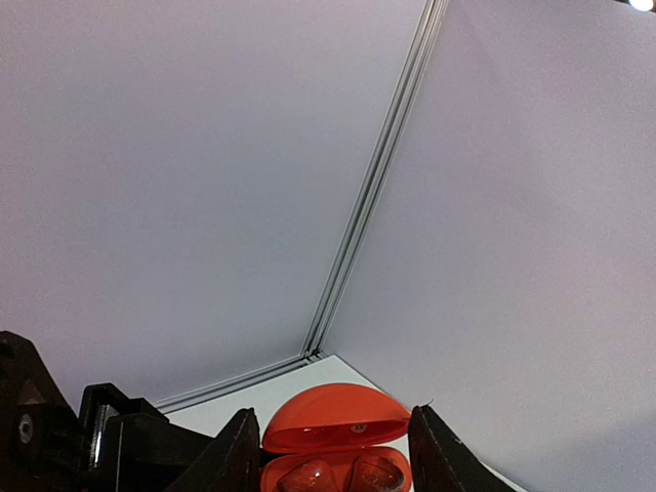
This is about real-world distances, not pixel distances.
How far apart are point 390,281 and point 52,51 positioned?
69.2cm

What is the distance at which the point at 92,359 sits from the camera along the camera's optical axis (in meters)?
0.42

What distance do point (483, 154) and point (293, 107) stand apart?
352mm

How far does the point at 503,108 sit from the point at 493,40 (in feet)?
0.49

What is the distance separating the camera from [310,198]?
0.63 meters

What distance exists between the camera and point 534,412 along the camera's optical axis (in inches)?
20.50

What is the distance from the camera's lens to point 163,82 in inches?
13.77

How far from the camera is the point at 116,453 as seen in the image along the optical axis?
91 mm

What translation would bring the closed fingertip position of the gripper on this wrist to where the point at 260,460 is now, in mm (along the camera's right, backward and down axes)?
(-23, -3, 17)

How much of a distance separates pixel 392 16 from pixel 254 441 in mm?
705

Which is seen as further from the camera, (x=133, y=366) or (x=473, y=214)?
(x=473, y=214)

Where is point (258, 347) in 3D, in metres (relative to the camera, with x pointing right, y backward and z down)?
(-0.150, -0.712, 0.219)

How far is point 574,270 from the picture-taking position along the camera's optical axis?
1.604ft

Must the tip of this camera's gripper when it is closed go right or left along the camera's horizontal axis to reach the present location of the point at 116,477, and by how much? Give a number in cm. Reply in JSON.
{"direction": "left", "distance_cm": 7.3}

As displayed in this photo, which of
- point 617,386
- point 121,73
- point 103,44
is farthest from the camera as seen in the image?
point 617,386

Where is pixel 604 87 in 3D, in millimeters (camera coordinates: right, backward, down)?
(470, -427, -269)

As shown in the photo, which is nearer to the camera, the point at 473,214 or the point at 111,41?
the point at 111,41

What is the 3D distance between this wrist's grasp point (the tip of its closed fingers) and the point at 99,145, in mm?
388

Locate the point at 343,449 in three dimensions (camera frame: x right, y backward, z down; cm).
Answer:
(0.4, -9.3, 6.1)

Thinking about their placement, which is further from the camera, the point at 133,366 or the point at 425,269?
the point at 425,269

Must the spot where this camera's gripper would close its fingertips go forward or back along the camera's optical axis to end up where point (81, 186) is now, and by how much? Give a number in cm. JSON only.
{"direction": "forward", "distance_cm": 23.5}

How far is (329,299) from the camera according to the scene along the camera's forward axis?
0.81 m

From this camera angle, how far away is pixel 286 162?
55.5 cm

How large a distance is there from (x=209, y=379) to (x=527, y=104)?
79.9 centimetres

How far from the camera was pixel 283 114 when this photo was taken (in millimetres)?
506

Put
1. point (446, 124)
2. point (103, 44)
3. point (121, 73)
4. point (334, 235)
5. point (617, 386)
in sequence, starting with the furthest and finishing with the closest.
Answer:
point (334, 235), point (446, 124), point (617, 386), point (121, 73), point (103, 44)

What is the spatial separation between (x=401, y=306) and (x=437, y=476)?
0.66 metres
